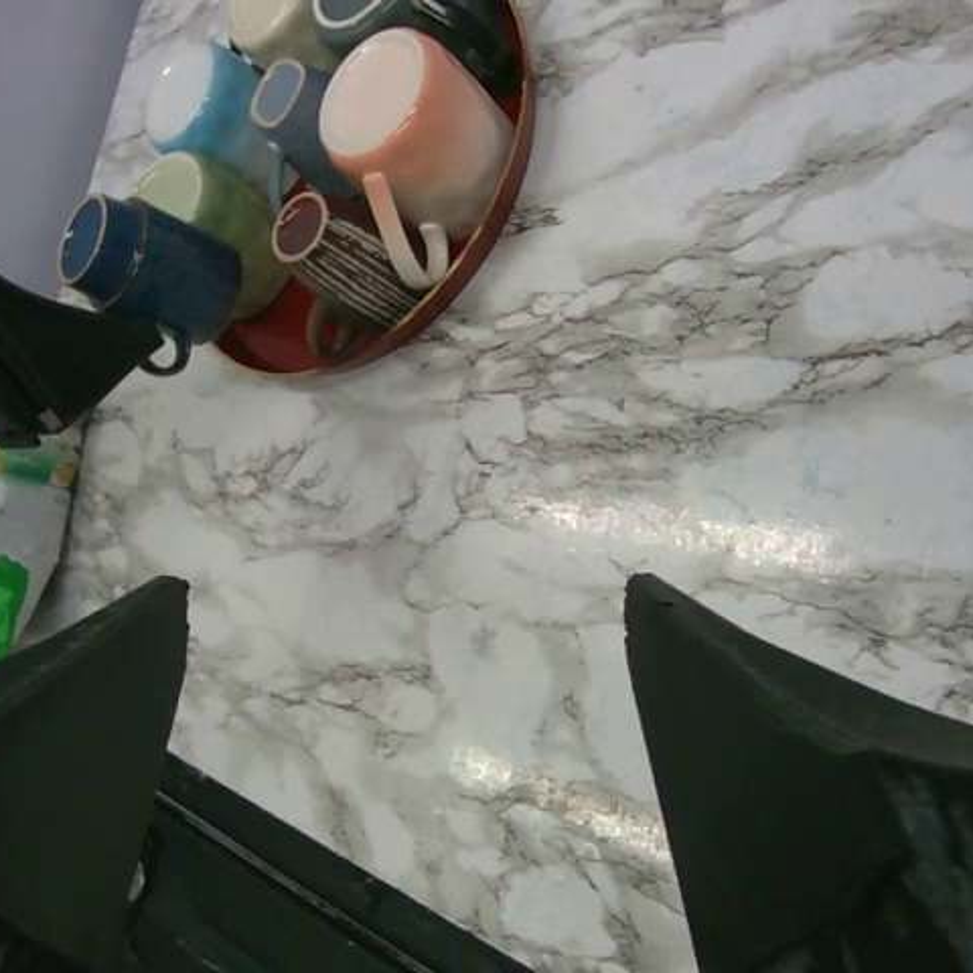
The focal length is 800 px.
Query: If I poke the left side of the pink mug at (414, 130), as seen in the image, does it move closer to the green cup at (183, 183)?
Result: No.
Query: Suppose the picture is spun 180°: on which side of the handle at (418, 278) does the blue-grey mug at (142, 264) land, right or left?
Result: Right.
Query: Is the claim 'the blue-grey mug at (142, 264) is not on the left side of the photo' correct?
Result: No.
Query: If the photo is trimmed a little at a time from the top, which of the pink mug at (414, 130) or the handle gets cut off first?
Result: The pink mug.
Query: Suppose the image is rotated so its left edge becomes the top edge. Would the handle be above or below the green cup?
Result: Below.
